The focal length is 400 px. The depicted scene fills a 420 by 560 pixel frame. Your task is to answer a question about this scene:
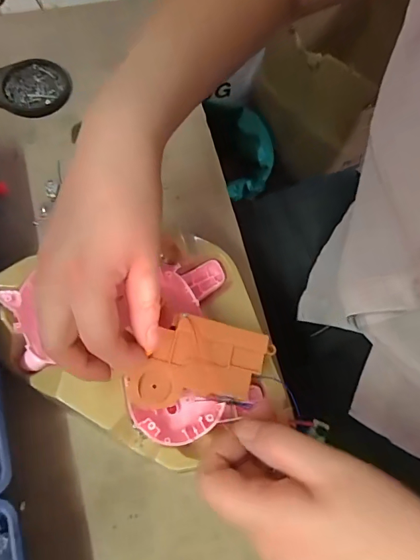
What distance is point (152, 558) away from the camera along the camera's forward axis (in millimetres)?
267

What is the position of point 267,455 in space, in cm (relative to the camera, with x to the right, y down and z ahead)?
(2.6, 8.4, 19.7)

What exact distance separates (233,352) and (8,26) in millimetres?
446

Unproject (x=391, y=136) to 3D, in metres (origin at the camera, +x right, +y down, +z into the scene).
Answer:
(0.111, -0.088, 0.265)

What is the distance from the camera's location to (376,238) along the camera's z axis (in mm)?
279

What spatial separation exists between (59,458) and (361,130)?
72.9cm

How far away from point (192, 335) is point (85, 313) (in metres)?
0.078

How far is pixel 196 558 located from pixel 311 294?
0.756 feet

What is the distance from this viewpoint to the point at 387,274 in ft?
0.897

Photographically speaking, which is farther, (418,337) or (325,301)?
(325,301)

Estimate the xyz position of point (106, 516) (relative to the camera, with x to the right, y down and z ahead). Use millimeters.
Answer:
(-73, 164, 271)

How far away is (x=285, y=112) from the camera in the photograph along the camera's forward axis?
2.656 ft

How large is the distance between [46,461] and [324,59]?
2.572ft

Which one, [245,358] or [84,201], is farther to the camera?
[245,358]

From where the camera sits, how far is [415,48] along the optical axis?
242 millimetres

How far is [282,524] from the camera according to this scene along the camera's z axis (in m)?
0.175

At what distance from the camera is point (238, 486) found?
0.620 ft

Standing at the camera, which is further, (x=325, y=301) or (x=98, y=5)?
(x=98, y=5)

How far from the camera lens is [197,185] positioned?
38.2cm

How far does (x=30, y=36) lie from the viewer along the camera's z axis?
1.485 ft

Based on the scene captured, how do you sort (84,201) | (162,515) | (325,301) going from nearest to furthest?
(84,201) → (162,515) → (325,301)

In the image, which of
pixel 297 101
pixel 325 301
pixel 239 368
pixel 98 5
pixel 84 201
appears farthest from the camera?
pixel 297 101

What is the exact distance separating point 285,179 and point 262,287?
0.515 metres
